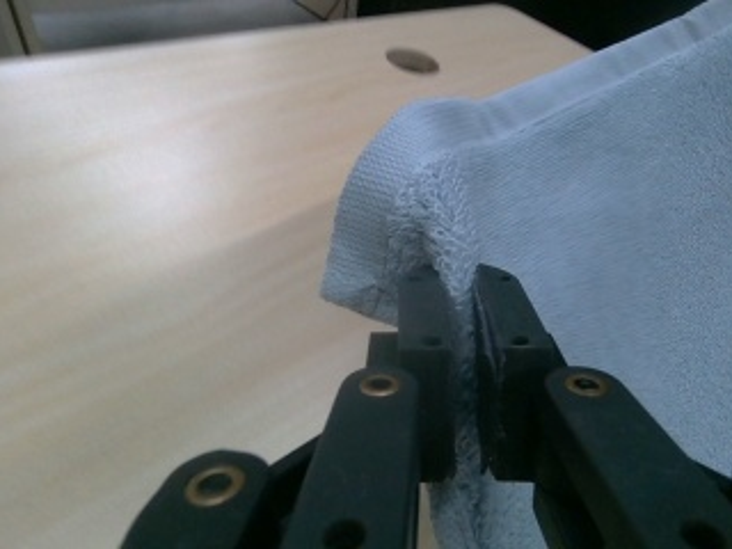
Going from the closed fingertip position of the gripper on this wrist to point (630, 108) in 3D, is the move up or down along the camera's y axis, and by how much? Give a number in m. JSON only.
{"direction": "up", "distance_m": 0.068}

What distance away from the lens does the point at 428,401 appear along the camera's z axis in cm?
7.7

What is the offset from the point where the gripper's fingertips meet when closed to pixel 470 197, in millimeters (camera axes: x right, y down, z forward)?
(8, -27, 14)

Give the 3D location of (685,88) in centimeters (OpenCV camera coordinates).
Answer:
(12.4, -7.3, 18.2)

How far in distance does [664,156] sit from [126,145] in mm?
274

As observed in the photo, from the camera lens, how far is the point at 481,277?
0.101 metres

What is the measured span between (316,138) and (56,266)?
6.65 inches

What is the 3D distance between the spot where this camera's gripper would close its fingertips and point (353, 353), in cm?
11.5

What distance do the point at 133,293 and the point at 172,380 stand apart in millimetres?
49

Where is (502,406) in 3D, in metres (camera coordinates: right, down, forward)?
(0.021, 0.021, 0.077)

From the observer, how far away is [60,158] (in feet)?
0.903

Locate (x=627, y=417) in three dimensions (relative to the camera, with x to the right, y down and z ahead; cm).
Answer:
(3.3, 1.8, 6.0)

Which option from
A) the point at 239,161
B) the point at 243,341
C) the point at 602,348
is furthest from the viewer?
the point at 239,161

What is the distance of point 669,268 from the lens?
176mm

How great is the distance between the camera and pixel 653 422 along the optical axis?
0.059m

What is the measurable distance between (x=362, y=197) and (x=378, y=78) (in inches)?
12.45

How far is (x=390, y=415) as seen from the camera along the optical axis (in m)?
0.065

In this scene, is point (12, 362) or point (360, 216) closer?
point (360, 216)

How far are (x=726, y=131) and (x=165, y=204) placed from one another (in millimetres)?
261

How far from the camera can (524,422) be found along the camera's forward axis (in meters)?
0.076

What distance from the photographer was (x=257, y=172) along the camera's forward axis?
295mm

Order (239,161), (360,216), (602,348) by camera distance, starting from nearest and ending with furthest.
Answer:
(360,216), (602,348), (239,161)

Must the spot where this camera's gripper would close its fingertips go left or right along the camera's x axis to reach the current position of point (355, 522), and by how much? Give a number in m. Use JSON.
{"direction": "left", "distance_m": 0.020}

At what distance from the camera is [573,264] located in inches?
6.20

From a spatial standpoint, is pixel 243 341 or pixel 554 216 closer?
pixel 554 216

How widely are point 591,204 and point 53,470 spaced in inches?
7.87

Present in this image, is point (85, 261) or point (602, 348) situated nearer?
point (602, 348)
